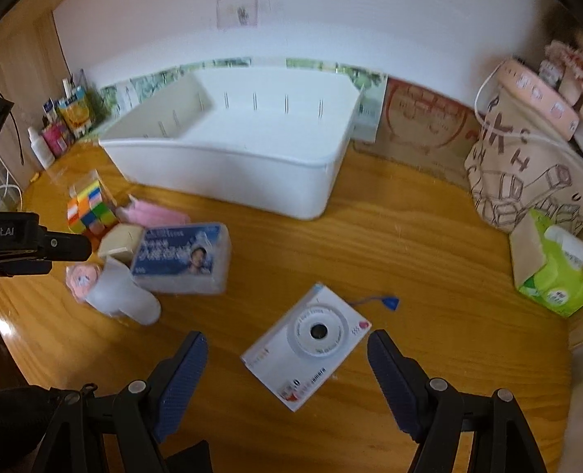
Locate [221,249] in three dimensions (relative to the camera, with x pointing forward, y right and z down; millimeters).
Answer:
(207, -59, 10)

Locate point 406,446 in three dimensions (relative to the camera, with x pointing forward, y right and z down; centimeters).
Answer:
(13.3, 9.3, 16.3)

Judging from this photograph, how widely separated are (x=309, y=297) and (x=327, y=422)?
0.100 metres

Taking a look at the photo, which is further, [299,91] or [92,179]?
[299,91]

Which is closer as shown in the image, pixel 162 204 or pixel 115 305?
pixel 115 305

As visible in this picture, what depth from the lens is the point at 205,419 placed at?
0.151 m

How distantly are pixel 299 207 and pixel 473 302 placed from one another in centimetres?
20.6

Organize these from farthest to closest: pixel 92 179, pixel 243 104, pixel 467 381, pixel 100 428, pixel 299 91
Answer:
pixel 243 104
pixel 299 91
pixel 92 179
pixel 467 381
pixel 100 428

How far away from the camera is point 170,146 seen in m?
0.221

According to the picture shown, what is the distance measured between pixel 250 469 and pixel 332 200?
275mm

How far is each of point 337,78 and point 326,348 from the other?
36.5cm

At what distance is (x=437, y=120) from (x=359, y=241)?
265 mm

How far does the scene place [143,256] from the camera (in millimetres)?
202

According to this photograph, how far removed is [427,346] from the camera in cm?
18.4

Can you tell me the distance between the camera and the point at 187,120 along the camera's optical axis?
1.332 feet

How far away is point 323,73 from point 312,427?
0.436 metres

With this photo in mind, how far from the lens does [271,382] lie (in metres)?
0.154

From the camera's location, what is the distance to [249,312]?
0.677 feet

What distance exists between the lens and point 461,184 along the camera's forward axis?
0.308m

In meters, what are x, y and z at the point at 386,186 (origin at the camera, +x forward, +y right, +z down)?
(0.299, 0.118, -0.065)

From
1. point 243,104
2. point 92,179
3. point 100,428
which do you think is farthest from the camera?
point 243,104

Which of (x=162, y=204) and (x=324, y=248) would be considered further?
(x=162, y=204)

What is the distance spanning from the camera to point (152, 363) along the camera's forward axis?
0.176 m
